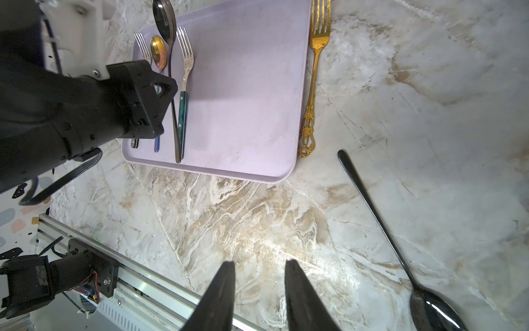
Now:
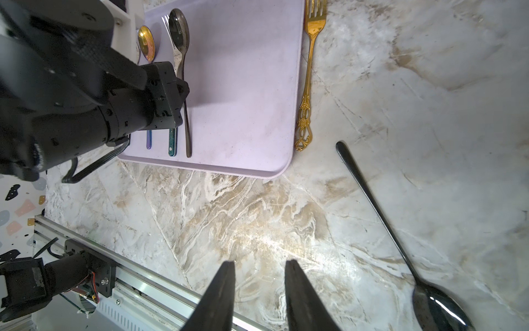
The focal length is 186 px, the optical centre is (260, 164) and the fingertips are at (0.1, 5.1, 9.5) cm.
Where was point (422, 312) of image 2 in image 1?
[419, 316]
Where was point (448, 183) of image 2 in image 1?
[444, 192]
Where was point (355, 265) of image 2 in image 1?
[355, 270]
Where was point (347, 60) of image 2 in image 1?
[349, 74]
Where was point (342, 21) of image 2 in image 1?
[345, 38]
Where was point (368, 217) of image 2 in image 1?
[367, 223]
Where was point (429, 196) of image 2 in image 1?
[426, 204]
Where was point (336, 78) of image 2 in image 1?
[338, 91]
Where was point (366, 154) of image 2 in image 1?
[366, 162]
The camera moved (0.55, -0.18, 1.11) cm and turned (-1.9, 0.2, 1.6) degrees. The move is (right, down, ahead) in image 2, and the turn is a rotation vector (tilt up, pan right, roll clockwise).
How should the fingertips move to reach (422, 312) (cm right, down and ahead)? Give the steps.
Same point in image 1: (419, 316)
Lens distortion: small
With the camera's turn undone = (419, 316) rotated by (1.9, -0.2, -1.6) degrees = (418, 301)
Disparity in y = 301 − 312 = -11 px
Pixels from centre = 301 − 164 = 137 px
Depth = (focal length × move down − pixels from centre × move ahead) / disparity = (186 × (-0.18) − 137 × 1.11) / (-11) = (-33.48 − 152.07) / (-11) = -185.55 / (-11) = 16.9 cm
Right of the camera ≈ 14.8 cm
Down from the camera ≈ 12.6 cm
Offset = (right, down, depth) − fingertips = (14.8, 12.6, 16.9) − (0.1, 5.1, 9.5) = (14.7, 7.5, 7.4) cm
Between the fingers? no
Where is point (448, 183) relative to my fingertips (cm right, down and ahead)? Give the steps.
Same point in image 1: (444, 192)
Lens distortion: small
With the camera's turn undone = (444, 192) rotated by (1.9, -0.2, -1.6) degrees = (443, 181)
Disparity in x = 443 − 448 = -5 px, too small to triangulate
Estimated depth ≈ 18.1 cm
Right of the camera ≈ 18.4 cm
Down from the camera ≈ 1.7 cm
Offset = (right, down, depth) − fingertips = (18.4, 1.7, 18.1) − (0.1, 5.1, 9.5) = (18.3, -3.4, 8.6) cm
Between the fingers? no
